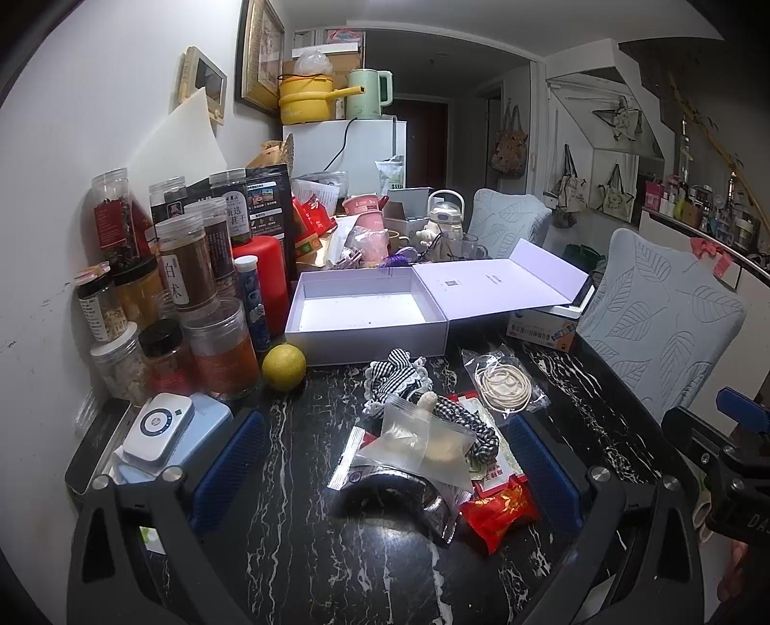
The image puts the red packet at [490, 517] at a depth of 19.1 cm.
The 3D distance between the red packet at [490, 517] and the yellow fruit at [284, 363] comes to 27.6 cm.
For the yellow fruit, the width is 5.4 cm.
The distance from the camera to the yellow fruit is 33.9 cm.
